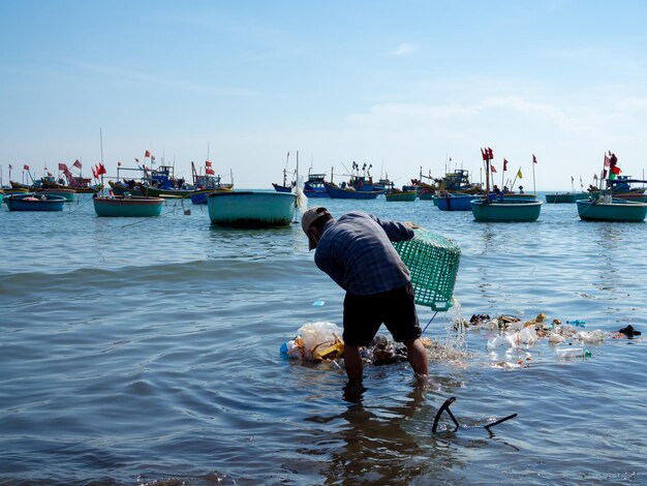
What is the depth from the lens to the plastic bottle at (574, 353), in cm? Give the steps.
Edges: (556, 352), (591, 352)
Real span parallel to the image plane ≈ 32.0 cm
Apparent span = 591 − 556 = 35 px
Focal length ≈ 660 px
Depth = focal length × real span ÷ apparent span = 660 × 32.0 ÷ 35 = 603.4 cm
